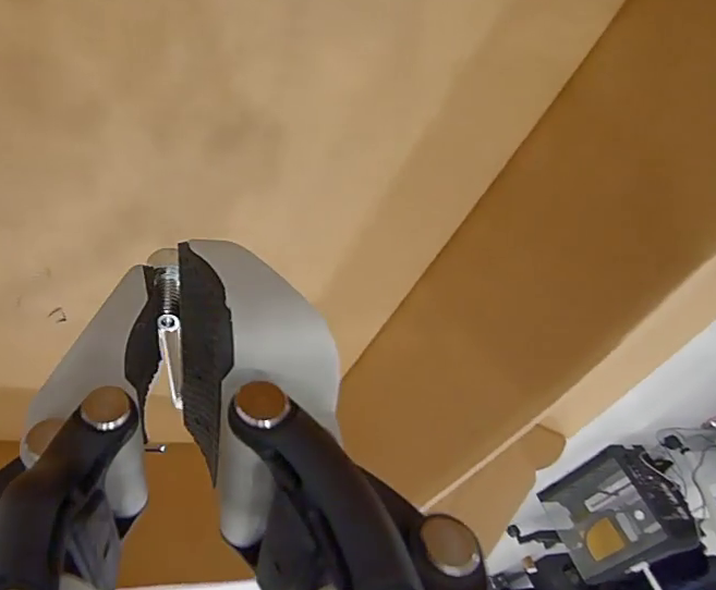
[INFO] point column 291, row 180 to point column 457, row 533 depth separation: 8.6 cm
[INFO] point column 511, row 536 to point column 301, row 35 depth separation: 314.8 cm
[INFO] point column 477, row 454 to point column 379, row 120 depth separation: 4.5 cm
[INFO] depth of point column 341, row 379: 26.1 cm
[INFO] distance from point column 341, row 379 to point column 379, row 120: 13.7 cm
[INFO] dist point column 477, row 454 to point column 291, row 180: 12.0 cm
